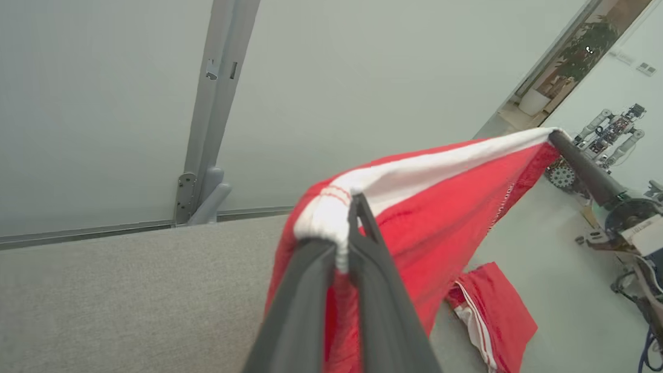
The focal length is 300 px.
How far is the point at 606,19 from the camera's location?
10.939 ft

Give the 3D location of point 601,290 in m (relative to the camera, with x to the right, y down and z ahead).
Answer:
(1.524, 0.589, 1.601)

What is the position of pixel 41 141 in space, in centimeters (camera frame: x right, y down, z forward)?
(-48.1, -7.5, 46.8)

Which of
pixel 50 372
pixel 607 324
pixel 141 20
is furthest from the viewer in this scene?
pixel 607 324

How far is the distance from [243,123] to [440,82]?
56.4 centimetres

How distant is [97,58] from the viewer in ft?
1.391

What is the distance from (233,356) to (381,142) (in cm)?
73.0

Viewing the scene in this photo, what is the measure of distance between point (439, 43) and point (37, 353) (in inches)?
34.50

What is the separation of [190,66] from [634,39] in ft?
14.325

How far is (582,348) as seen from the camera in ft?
3.908

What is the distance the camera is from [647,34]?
2752 millimetres

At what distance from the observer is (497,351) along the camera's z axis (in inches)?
17.00

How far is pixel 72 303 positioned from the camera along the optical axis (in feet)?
0.933

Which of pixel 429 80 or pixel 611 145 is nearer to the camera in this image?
pixel 429 80

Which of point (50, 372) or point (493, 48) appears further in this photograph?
point (493, 48)

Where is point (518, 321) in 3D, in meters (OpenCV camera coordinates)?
(0.332, 0.239, 0.514)

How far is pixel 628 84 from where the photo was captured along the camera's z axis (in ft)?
9.265

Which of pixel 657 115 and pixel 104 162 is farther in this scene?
pixel 657 115

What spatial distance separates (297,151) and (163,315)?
0.530 m

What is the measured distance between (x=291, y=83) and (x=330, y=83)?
97 millimetres

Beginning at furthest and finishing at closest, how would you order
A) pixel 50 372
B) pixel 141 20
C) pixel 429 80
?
pixel 429 80 > pixel 141 20 > pixel 50 372

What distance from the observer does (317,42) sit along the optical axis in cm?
58.3

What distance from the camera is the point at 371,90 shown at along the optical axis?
2.434 feet
